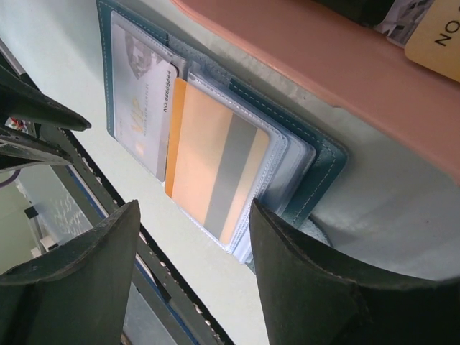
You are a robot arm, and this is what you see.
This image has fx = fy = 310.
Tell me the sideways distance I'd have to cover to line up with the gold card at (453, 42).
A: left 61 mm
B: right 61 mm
B
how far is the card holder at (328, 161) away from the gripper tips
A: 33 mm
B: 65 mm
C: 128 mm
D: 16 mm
B
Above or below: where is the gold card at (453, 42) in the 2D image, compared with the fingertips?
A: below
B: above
B
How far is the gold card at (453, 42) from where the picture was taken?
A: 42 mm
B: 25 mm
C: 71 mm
C
